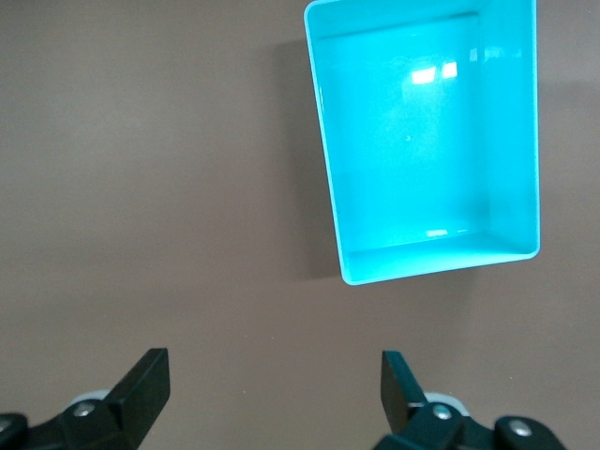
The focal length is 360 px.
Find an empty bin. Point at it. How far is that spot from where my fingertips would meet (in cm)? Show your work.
Where the fingertips would meet: at (278, 358), depth ≈ 16.4 cm
Empty bin: at (422, 267), depth ≈ 45.1 cm
Forward = object depth - fingertip depth = 45.1 - 16.4 = 28.7 cm
Right of the fingertips ≈ 16.0 cm
Down from the fingertips ≈ -0.9 cm
Total distance = √(forward² + right² + down²) = √(28.7² + 16.0² + (-0.9)²) = 32.9 cm
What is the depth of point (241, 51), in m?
0.48
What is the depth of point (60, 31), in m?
0.48
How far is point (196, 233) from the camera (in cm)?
53.8
